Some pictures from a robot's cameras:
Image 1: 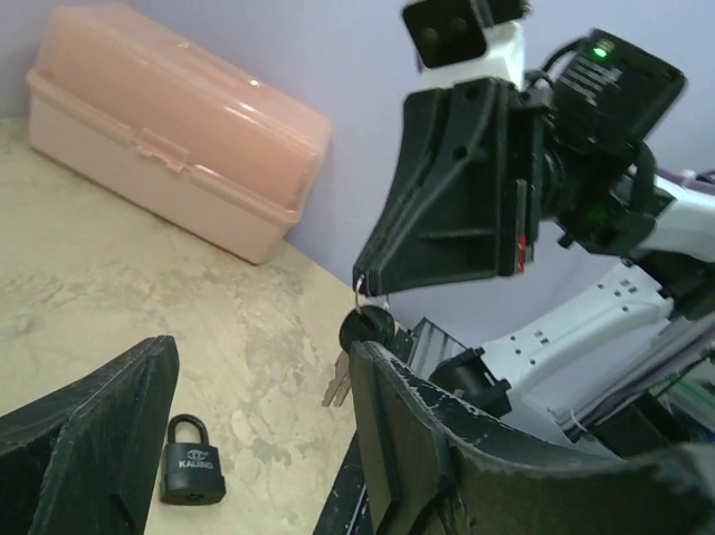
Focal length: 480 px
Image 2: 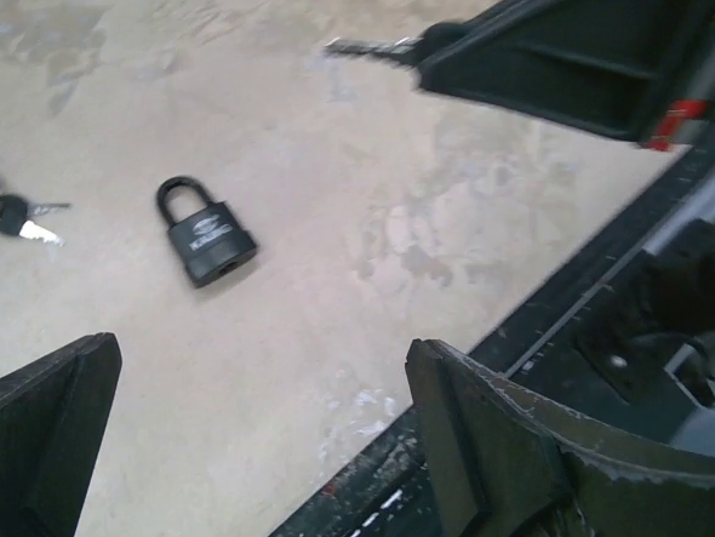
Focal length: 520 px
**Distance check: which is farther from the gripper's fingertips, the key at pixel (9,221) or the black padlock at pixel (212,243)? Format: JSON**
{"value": "key"}

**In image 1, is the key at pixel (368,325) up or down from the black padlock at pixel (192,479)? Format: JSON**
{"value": "up"}

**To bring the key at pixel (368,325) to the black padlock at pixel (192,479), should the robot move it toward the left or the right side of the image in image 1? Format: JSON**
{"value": "left"}

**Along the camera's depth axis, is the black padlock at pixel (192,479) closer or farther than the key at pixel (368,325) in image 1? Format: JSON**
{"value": "farther"}

